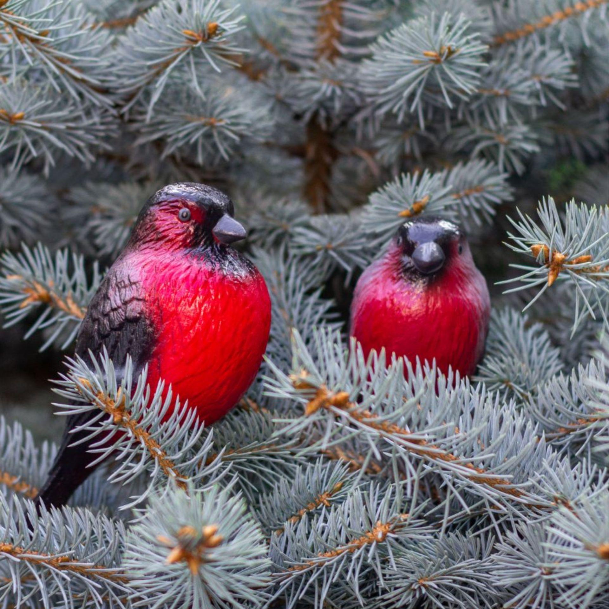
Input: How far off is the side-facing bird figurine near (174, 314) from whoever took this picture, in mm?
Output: About 446 millimeters.
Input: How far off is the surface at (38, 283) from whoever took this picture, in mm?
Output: About 524 millimeters.
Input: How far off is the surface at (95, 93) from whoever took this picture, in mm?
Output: About 528 millimeters.
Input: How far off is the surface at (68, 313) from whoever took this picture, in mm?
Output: About 527 millimeters.
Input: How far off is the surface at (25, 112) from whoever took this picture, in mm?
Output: About 503 millimeters.
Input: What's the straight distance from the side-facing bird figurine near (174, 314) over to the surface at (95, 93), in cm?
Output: About 15.0 centimeters.
